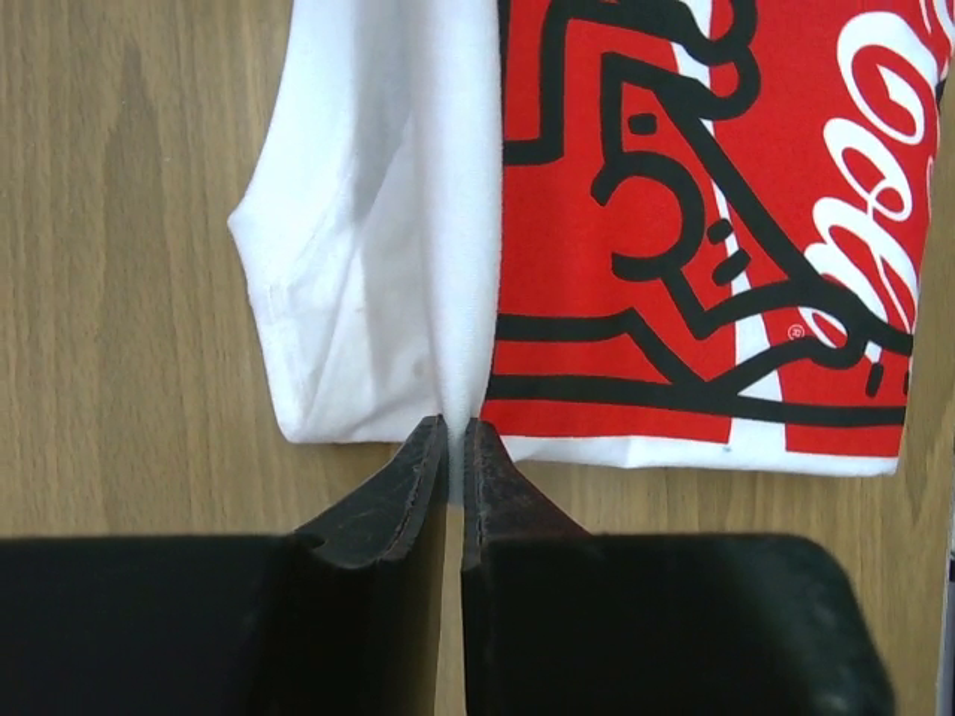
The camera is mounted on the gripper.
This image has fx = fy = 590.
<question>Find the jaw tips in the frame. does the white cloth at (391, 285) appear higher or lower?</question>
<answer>Higher</answer>
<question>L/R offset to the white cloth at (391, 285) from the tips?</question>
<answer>Left 2.4 centimeters</answer>
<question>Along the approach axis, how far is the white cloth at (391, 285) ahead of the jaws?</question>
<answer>About 6.3 centimeters</answer>
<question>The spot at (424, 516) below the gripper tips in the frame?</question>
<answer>Yes</answer>
